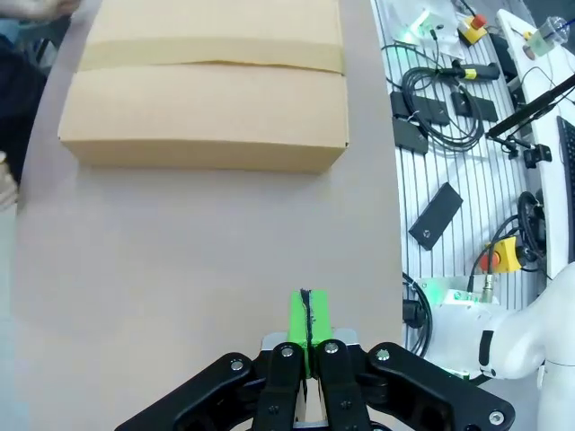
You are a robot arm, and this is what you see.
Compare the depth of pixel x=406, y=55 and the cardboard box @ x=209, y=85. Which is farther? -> The more distant is pixel x=406, y=55.
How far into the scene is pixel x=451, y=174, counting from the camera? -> Depth: 67.0 cm.
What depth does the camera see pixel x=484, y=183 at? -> Pixel x=484, y=183 sits about 68.6 cm away.
